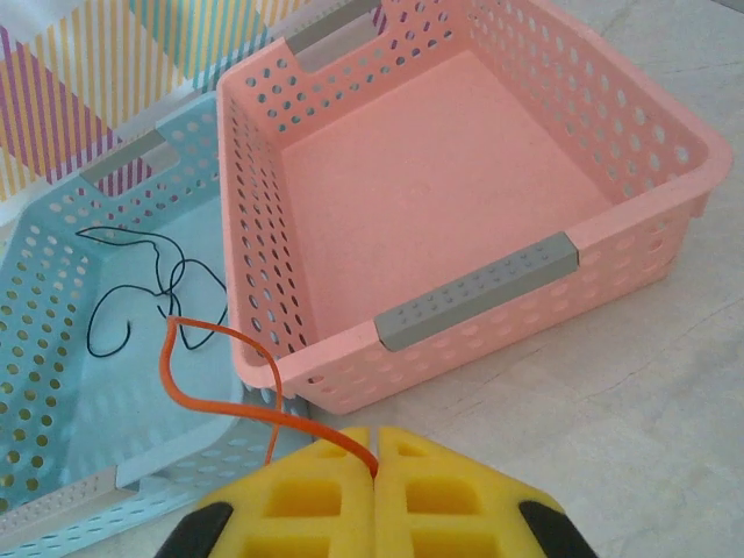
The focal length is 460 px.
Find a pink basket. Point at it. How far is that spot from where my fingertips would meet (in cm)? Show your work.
Where the fingertips would meet: pixel (373, 452), depth: about 9.3 cm
Pink basket: pixel (477, 291), depth: about 16.9 cm
Forward = object depth - fingertip depth = 16.9 - 9.3 = 7.6 cm
Right of the fingertips: about 3.9 cm
Down from the fingertips: about -3.1 cm
Straight-line distance = sqrt(forward^2 + right^2 + down^2) = sqrt(7.6^2 + 3.9^2 + (-3.1)^2) = 9.1 cm
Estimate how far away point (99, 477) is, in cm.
19.5
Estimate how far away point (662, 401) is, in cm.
20.0
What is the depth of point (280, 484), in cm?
7.1
